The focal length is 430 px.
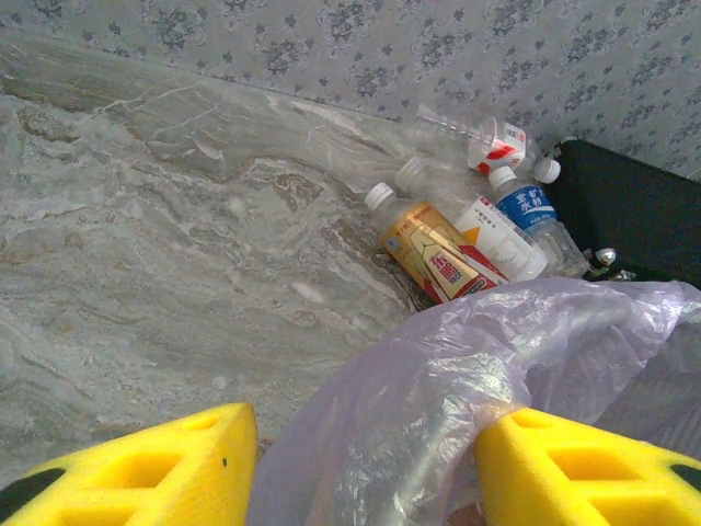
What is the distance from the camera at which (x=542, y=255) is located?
0.452 meters

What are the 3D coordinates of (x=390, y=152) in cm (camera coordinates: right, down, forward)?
(4.4, -14.0, 54.2)

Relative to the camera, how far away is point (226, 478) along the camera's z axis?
2.97 inches

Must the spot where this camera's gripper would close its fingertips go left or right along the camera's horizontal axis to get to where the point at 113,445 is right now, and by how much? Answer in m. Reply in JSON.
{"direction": "left", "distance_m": 0.042}

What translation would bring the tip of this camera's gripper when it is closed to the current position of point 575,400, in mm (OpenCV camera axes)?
(63, 5, 32)

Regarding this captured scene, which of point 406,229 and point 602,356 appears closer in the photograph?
point 602,356

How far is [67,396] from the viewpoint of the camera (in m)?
0.300

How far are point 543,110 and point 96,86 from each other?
559 millimetres

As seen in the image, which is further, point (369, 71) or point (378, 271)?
point (369, 71)

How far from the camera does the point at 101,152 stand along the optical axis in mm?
396

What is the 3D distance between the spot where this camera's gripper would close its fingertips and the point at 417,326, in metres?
0.026

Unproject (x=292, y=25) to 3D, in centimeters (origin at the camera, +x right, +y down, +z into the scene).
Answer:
(-6.9, -26.0, 46.7)

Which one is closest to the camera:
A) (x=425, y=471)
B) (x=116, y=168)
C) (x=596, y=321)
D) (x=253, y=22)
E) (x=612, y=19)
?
(x=425, y=471)

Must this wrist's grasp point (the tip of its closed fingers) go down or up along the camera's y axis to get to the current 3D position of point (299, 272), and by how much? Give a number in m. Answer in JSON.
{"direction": "up", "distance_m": 0.027}

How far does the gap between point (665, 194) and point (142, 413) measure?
0.719m

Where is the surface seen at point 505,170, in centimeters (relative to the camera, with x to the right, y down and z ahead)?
(18.9, -11.8, 54.2)

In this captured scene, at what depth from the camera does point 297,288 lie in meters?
0.406

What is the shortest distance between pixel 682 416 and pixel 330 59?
1.603ft

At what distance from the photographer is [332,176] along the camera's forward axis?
487 millimetres

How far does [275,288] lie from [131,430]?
6.25 inches

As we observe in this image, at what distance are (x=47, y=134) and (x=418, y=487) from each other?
453 millimetres

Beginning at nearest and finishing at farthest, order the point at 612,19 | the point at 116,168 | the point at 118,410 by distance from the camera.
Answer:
the point at 118,410 → the point at 116,168 → the point at 612,19

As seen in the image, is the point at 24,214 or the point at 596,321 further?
the point at 24,214

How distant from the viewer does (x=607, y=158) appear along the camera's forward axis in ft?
2.004

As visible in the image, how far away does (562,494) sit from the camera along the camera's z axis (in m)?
0.056

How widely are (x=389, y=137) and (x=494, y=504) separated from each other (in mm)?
520

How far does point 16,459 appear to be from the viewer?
0.275 meters
